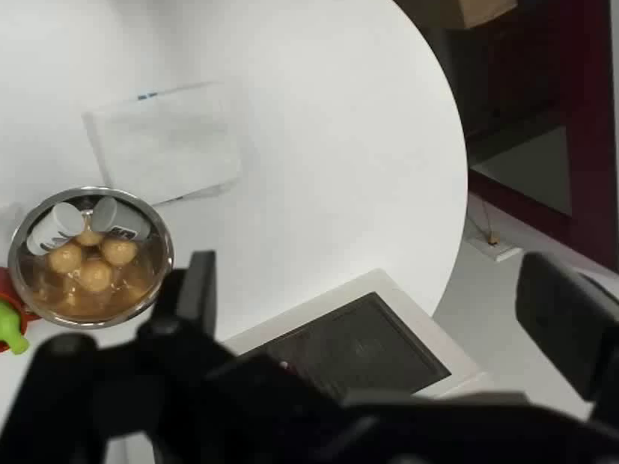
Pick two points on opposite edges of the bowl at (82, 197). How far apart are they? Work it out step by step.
Actual size: about 19.4 cm
Edges: (7, 257), (173, 257)
Size in the image = 173 - 7 = 166 px
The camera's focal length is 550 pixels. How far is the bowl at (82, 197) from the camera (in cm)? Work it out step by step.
Depth = focal length * actual size / size in the image = 550 * 19.4 / 166 = 64.3 cm
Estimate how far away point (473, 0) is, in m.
1.111
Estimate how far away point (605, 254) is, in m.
1.081
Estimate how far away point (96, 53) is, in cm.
65.4
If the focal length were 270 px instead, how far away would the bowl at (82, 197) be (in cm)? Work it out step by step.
Depth = focal length * actual size / size in the image = 270 * 19.4 / 166 = 31.6 cm
